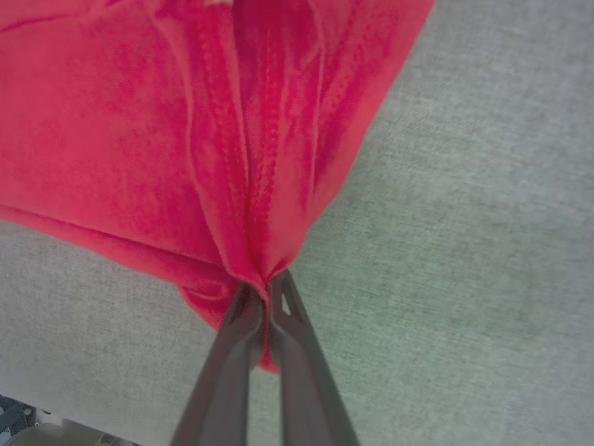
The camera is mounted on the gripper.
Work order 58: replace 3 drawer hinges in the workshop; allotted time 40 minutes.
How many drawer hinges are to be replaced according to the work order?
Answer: 3 drawer hinges
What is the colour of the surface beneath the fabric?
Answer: The surface beneath the fabric is grey, with a slightly greenish tint.
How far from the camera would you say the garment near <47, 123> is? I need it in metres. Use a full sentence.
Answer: The scene depth at the garment near <47, 123> is 0.093 meters.
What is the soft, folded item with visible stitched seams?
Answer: A piece of fabric, likely a garment
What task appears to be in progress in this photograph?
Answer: The gripper appears to be grasping or manipulating a piece of fabric.
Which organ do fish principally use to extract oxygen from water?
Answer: Fish principally use their gills to extract oxygen from water.
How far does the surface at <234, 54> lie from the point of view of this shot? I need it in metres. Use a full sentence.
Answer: The camera sees the surface at <234, 54> at a depth of 0.086 meters.
